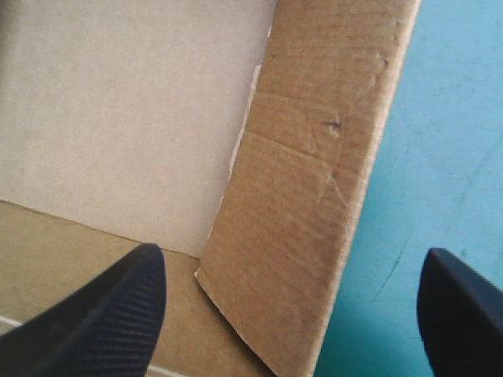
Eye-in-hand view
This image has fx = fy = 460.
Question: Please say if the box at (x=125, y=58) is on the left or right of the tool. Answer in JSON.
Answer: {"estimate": "left"}

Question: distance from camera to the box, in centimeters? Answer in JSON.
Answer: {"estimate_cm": 26.6}

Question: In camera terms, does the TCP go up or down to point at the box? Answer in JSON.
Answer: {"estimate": "up"}

